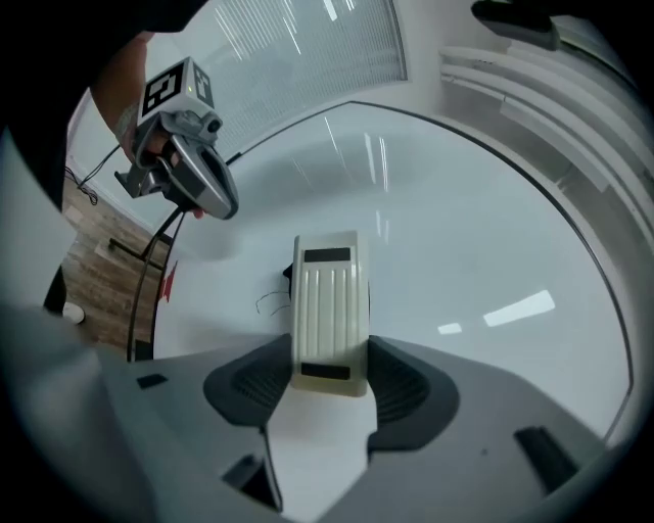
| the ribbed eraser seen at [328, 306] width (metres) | 0.047 |
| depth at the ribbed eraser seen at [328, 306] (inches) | 3.5 |
